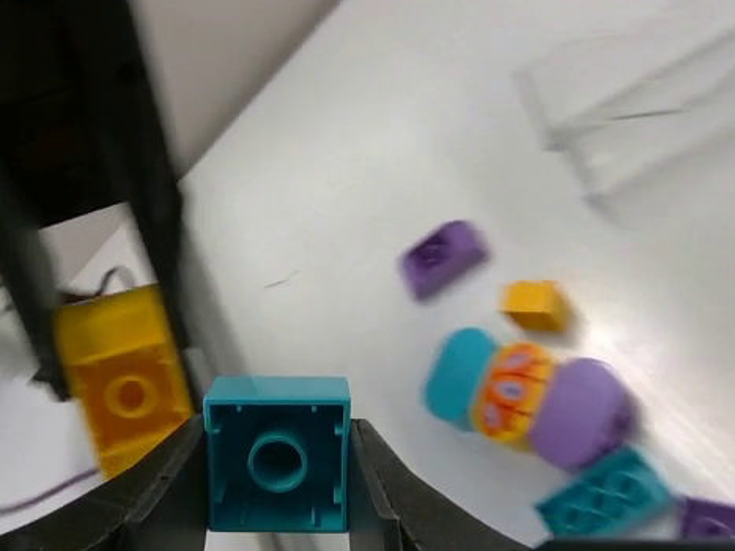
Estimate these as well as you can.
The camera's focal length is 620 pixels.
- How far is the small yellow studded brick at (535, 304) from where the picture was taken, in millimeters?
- Approximately 373 mm
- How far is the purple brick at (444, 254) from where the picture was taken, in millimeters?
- Approximately 446 mm
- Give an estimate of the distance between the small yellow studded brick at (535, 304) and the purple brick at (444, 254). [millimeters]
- Approximately 92 mm
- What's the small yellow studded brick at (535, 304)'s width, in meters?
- Approximately 0.040 m
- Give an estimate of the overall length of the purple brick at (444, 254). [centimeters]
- Approximately 5.9 cm
